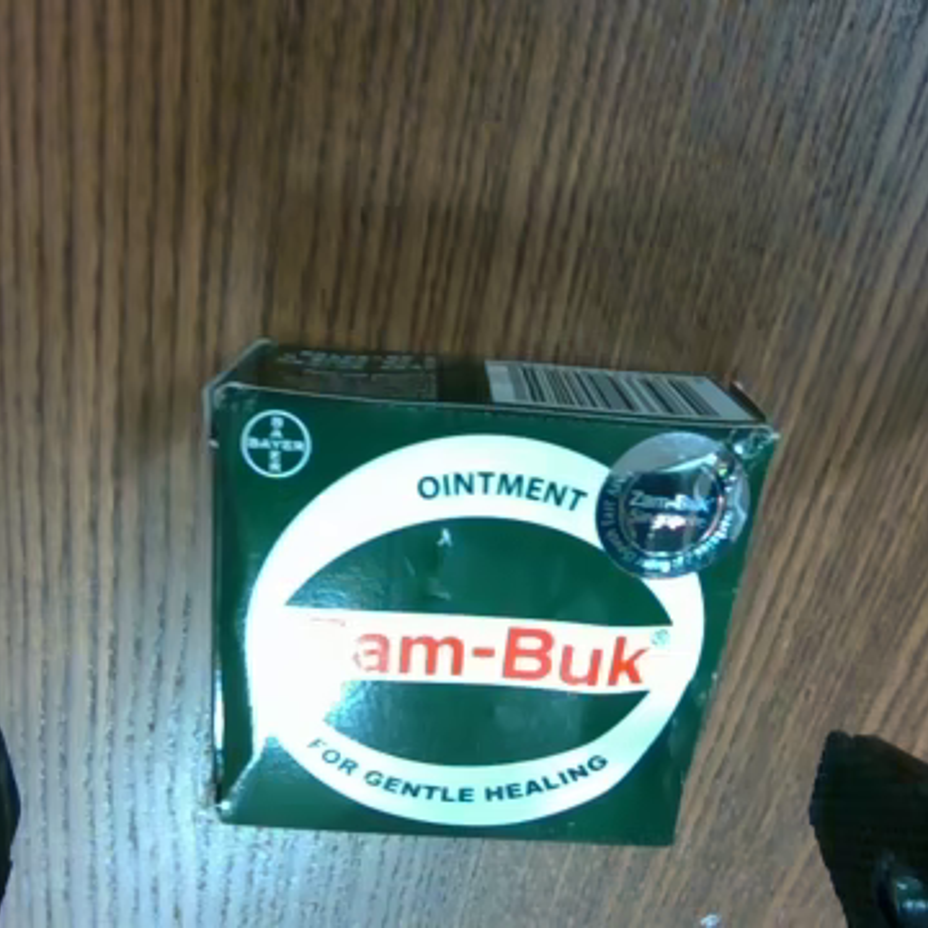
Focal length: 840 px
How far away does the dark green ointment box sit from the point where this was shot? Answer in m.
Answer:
0.097 metres
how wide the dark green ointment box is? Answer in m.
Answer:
0.063 metres
